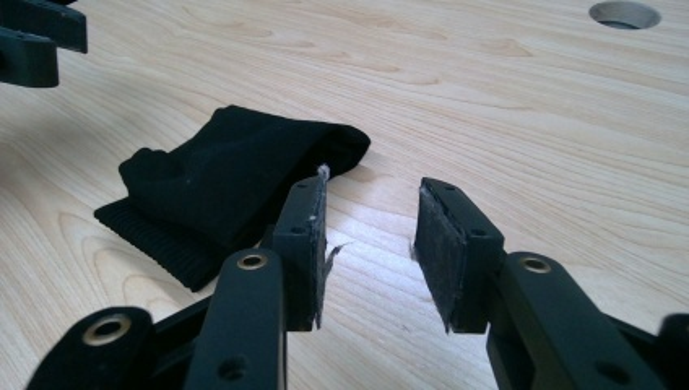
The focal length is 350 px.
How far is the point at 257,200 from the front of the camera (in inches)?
6.36

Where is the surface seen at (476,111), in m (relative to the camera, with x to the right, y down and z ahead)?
(0.088, -0.055, 0.230)

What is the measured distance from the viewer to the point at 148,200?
6.79 inches

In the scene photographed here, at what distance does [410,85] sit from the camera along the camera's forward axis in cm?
25.5

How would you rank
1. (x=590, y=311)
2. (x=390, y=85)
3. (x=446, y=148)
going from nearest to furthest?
(x=590, y=311)
(x=446, y=148)
(x=390, y=85)

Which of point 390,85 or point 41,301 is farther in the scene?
point 390,85

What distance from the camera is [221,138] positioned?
19.8cm

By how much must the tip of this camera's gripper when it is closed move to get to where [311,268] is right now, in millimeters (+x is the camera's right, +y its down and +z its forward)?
(-16, 8, -35)

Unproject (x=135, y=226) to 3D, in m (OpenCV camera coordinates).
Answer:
(-0.105, 0.015, 0.177)

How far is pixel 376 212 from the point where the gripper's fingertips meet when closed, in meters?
0.08

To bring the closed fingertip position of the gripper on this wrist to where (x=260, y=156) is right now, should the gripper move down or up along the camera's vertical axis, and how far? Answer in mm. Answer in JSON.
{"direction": "up", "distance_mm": 28}

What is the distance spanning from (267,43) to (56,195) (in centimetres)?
20.1

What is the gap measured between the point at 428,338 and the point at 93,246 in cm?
18.5

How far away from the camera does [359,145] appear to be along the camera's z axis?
7.84 inches

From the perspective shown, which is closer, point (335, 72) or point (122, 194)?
point (122, 194)

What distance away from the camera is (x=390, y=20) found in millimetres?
316

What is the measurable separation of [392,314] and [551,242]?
8.4 centimetres

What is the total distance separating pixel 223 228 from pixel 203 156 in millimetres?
47

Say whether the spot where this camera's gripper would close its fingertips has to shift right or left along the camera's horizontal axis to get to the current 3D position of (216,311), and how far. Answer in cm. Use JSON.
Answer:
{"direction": "left", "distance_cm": 3.0}

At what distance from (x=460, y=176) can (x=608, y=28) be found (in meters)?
0.20

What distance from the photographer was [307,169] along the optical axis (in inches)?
7.38

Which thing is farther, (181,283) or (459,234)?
(181,283)

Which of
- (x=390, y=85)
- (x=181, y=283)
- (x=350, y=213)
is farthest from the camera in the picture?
(x=390, y=85)

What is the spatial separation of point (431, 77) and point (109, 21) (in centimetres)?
35.5

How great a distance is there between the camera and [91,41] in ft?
1.17

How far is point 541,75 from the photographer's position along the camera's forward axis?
0.807 ft

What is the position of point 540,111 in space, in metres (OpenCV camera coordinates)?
(0.126, -0.054, 0.224)
